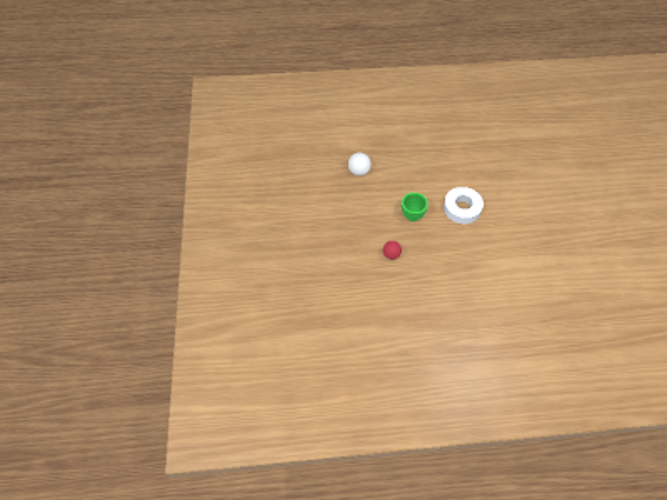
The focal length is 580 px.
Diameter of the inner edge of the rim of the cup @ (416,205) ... 4.0 cm
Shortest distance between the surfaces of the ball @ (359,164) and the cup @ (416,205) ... 9.6 cm
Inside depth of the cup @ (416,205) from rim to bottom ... 3.0 cm
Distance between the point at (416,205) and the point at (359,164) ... 13.1 cm
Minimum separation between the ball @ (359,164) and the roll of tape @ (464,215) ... 15.3 cm
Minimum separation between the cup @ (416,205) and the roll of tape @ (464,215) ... 3.6 cm
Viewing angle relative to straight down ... 32°
